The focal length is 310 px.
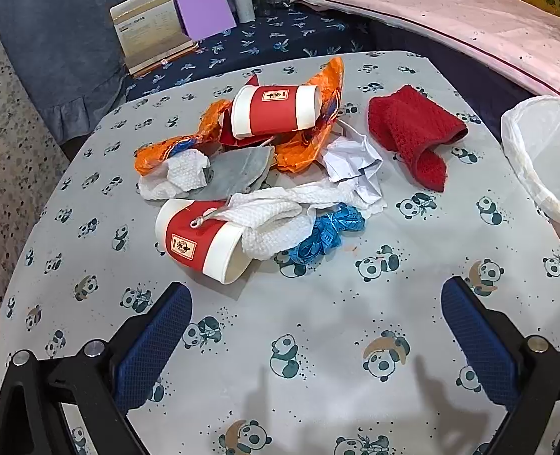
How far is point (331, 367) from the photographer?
0.650ft

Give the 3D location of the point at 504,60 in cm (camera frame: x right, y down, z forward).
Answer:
(37.3, -27.2, 35.6)

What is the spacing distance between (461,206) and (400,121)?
0.350ft

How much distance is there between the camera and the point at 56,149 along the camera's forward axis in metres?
0.717

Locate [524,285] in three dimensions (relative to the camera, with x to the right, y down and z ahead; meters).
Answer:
(0.193, 0.054, 0.188)

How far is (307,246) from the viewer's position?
0.797 feet

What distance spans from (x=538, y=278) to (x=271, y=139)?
0.953 feet

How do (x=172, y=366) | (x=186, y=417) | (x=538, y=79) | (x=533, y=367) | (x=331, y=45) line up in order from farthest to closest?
1. (x=331, y=45)
2. (x=538, y=79)
3. (x=172, y=366)
4. (x=186, y=417)
5. (x=533, y=367)

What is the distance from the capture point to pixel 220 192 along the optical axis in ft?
0.973

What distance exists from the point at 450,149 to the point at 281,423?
311 millimetres

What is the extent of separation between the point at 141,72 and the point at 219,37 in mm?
269

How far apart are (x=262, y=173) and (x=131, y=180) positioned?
0.681 feet

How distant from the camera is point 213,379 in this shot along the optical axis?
8.21 inches

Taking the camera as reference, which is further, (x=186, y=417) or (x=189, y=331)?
(x=189, y=331)

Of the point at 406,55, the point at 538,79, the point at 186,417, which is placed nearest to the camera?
the point at 186,417

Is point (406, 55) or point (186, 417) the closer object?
point (186, 417)

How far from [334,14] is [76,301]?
973 mm

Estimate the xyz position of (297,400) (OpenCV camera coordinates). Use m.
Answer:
(0.009, 0.120, 0.188)

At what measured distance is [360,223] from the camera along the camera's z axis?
24.9cm

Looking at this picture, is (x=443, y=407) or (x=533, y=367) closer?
(x=533, y=367)

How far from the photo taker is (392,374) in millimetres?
184

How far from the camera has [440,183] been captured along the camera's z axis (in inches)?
10.45

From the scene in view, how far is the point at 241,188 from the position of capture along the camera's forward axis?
279mm
